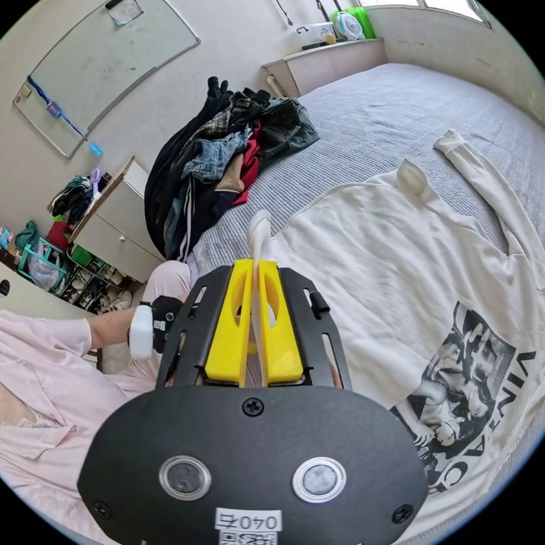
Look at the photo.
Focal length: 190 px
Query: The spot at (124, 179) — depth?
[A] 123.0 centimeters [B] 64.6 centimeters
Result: B
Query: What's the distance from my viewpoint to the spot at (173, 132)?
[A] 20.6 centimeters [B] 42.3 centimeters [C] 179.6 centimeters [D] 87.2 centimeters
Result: D
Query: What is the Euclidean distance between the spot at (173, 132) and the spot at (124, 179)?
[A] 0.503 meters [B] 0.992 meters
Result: A
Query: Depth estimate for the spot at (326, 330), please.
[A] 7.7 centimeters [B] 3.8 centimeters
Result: A
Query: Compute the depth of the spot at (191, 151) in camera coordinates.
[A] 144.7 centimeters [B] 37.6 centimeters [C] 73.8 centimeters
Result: B
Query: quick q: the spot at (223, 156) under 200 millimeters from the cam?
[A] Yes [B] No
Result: B
